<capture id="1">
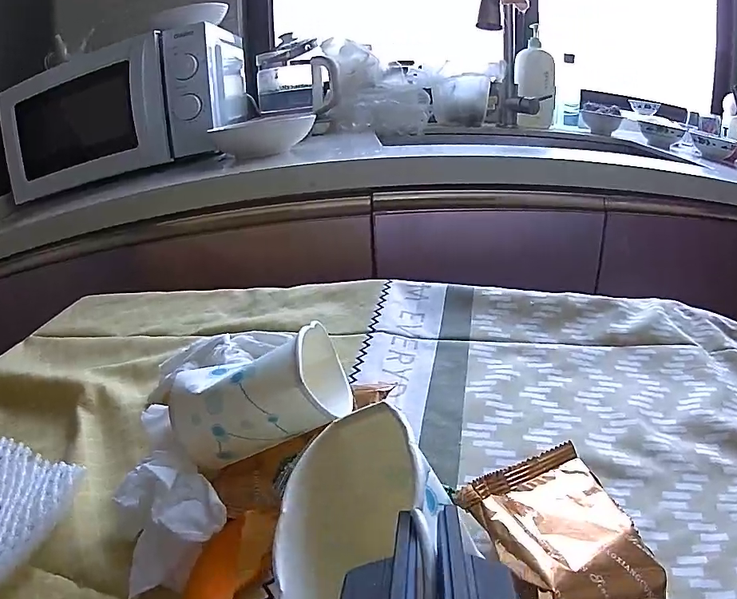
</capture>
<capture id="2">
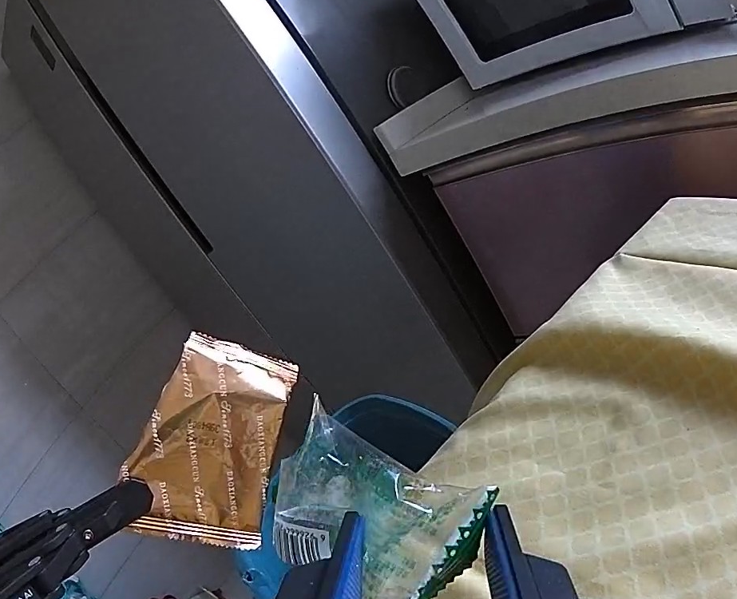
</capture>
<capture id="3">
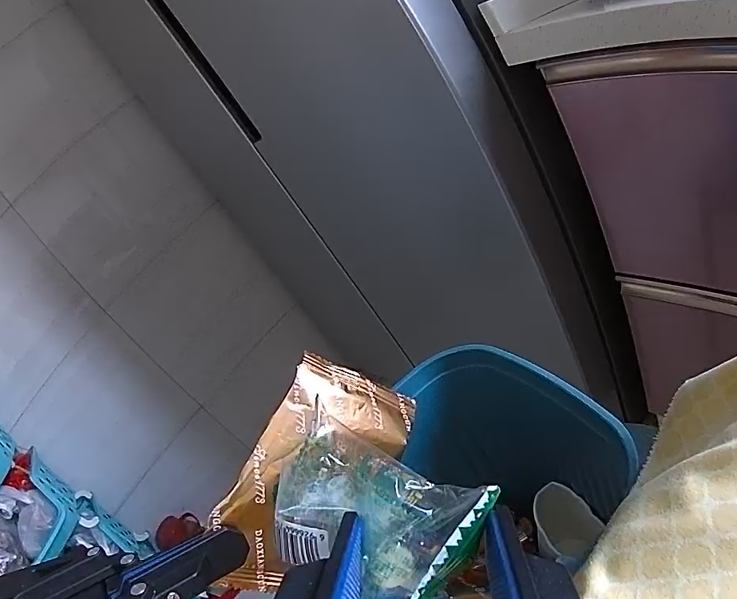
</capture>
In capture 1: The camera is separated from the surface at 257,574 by 18 cm.
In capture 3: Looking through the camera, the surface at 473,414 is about 34 cm away.
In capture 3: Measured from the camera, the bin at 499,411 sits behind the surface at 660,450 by 16 cm.
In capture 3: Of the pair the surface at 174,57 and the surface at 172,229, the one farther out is the surface at 172,229.
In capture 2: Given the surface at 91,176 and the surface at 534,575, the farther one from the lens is the surface at 91,176.
